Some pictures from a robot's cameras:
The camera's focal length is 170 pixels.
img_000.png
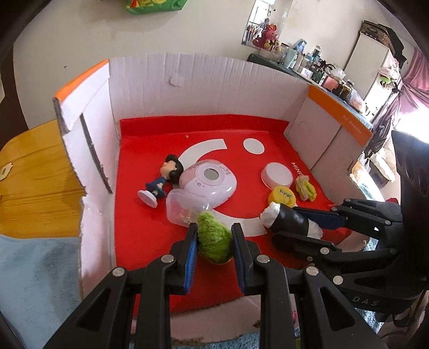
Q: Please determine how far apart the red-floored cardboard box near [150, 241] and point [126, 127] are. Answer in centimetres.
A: Roughly 14.1cm.
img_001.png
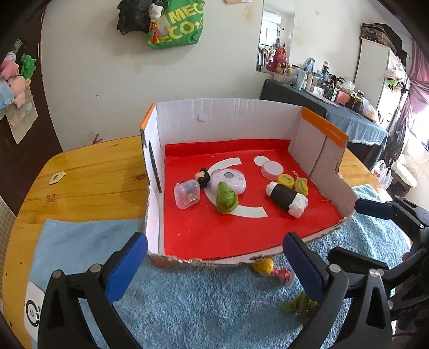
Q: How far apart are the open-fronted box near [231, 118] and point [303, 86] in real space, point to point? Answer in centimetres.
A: Roughly 106.9cm.
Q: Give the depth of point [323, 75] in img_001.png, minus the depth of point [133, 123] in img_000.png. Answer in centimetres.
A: 75.1cm.
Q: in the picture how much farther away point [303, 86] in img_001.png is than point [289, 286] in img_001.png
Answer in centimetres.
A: Roughly 76.4cm.
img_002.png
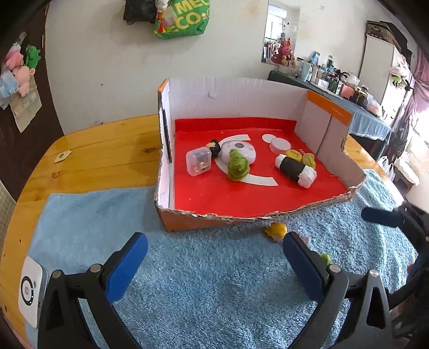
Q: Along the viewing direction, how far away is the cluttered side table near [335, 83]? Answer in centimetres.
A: Roughly 84.7cm.
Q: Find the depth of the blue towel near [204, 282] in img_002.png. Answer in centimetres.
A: Roughly 13.1cm.
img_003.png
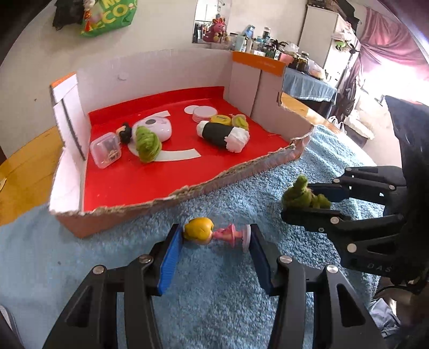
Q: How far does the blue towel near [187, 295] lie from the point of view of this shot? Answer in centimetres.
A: Roughly 9.6cm.
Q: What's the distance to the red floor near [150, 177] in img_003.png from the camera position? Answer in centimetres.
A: Roughly 15.3cm.
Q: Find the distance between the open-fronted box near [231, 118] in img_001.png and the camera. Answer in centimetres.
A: Roughly 27.3cm.
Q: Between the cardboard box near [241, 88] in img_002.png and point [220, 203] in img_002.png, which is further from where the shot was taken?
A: The cardboard box near [241, 88] in img_002.png.
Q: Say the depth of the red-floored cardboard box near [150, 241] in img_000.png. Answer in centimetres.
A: Roughly 12.2cm.
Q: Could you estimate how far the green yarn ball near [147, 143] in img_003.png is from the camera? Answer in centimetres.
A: Roughly 14.8cm.
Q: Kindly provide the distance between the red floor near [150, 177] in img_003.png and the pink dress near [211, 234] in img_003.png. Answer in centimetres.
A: Roughly 8.5cm.
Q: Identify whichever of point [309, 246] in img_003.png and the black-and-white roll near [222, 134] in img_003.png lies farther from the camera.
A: The black-and-white roll near [222, 134] in img_003.png.
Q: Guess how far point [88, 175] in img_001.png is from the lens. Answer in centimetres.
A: Roughly 26.6cm.
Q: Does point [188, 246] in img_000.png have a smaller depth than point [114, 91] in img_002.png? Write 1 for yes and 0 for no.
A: 1
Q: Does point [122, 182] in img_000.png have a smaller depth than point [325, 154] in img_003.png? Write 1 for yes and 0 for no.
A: 1
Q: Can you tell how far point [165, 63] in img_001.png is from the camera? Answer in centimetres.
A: Roughly 86.0cm.
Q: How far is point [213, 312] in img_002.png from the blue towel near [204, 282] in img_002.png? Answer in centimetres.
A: Roughly 3.0cm.
